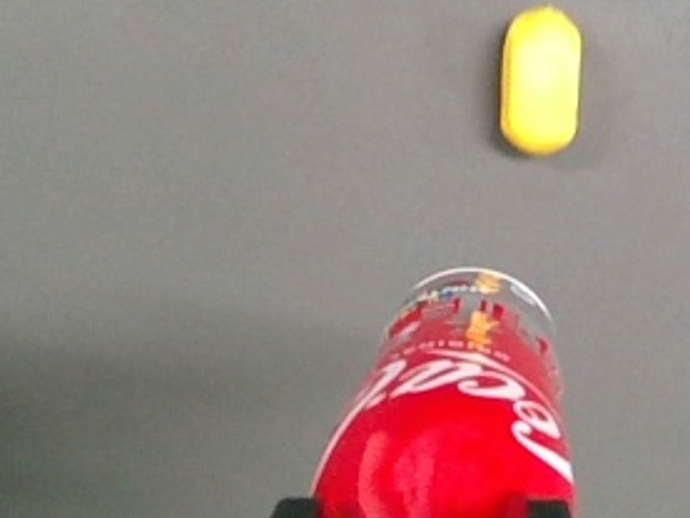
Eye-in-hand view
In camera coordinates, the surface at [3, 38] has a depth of 58.7 cm.
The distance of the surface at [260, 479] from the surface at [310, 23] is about 28.9 cm.
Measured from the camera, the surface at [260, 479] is 63.2 cm away.
